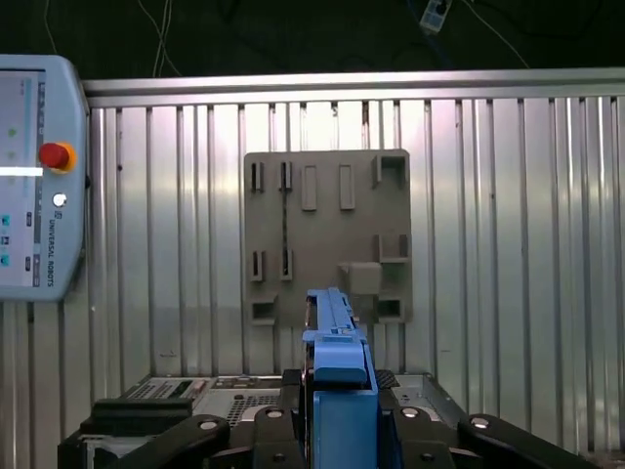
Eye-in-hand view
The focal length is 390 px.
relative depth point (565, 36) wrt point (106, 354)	0.832m.
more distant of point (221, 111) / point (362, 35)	Point (362, 35).
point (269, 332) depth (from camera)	0.494m.
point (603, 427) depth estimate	0.487m.
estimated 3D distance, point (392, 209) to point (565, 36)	1.330m.
